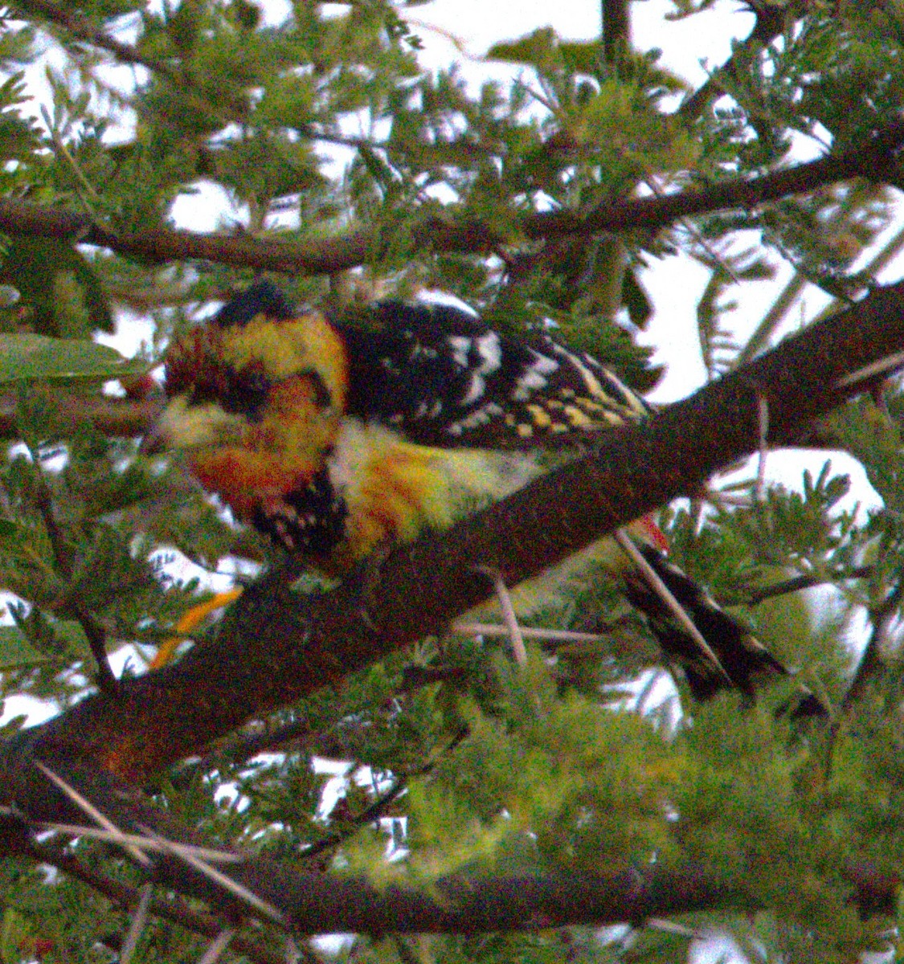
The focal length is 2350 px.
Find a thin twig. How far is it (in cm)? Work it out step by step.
Position in the image: (67, 572)
Edge pixels: (37, 462), (112, 693)
Apparent size = √((112 − 37)² + (693 − 462)²) = 243 px
Actual size ≈ 5.8 cm
Depth = focal length × actual size ÷ apparent size = 2350 × 5.8 ÷ 243 = 56.1 cm
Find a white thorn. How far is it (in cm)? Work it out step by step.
Position in the image: (666, 597)
Edge pixels: (615, 529), (730, 681)
Apparent size = √((730 − 615)² + (681 − 529)²) = 191 px
Actual size ≈ 4.7 cm
Depth = focal length × actual size ÷ apparent size = 2350 × 4.7 ÷ 191 = 57.8 cm
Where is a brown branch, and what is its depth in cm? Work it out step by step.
Position in the image: (799, 585)
Edge pixels: (724, 602), (873, 568)
Apparent size = √((873 − 724)² + (602 − 568)²) = 153 px
Actual size ≈ 4.1 cm
Depth = focal length × actual size ÷ apparent size = 2350 × 4.1 ÷ 153 = 63.0 cm
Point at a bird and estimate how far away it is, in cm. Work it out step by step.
Position in the image: (416, 443)
Edge pixels: (170, 347), (821, 708)
Apparent size = √((821 − 170)² + (708 − 347)²) = 744 px
Actual size ≈ 23.7 cm
Depth = focal length × actual size ÷ apparent size = 2350 × 23.7 ÷ 744 = 74.9 cm
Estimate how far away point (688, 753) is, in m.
0.44
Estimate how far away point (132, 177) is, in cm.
61.1
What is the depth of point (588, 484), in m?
0.53
